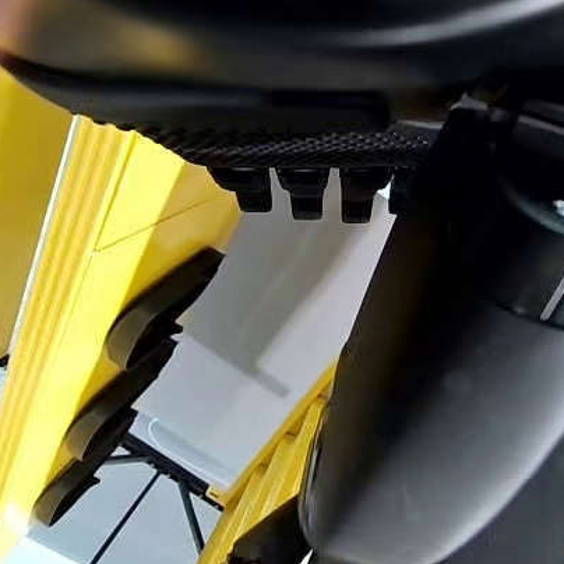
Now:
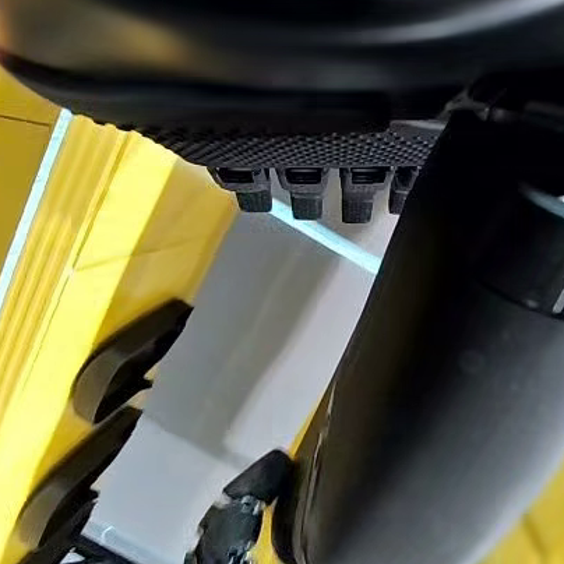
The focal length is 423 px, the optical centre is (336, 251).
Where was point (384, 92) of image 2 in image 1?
on the gripper
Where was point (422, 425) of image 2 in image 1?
on the gripper
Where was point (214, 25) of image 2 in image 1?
on the gripper
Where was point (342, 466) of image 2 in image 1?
on the gripper
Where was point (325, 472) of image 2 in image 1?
on the gripper
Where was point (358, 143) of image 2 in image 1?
on the gripper
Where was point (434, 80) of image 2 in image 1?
on the gripper
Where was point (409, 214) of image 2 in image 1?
on the gripper
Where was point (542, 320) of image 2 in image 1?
on the gripper
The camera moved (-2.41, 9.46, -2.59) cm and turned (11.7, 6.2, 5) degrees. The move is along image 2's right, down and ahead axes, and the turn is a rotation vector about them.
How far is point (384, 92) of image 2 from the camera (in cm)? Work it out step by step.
Match in image 1: it moves with the camera, so can't triangulate
Estimated depth ≈ 6.1 cm
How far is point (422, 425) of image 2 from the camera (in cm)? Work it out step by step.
Match in image 1: it moves with the camera, so can't triangulate
Estimated depth ≈ 6.8 cm
